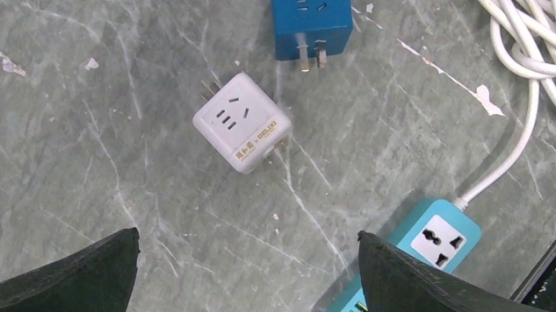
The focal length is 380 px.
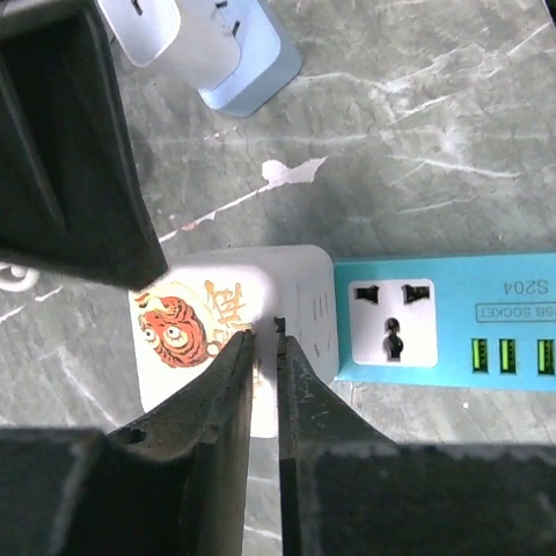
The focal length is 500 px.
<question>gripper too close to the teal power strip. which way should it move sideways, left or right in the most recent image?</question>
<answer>Left</answer>
